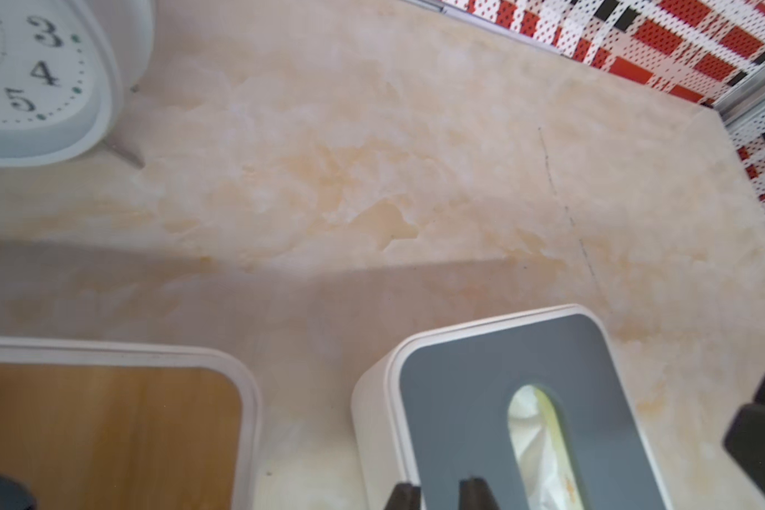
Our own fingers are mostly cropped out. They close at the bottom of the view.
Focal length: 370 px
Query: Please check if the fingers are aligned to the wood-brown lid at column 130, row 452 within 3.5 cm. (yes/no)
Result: no
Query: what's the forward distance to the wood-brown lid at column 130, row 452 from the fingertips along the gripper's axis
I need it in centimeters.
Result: 1 cm
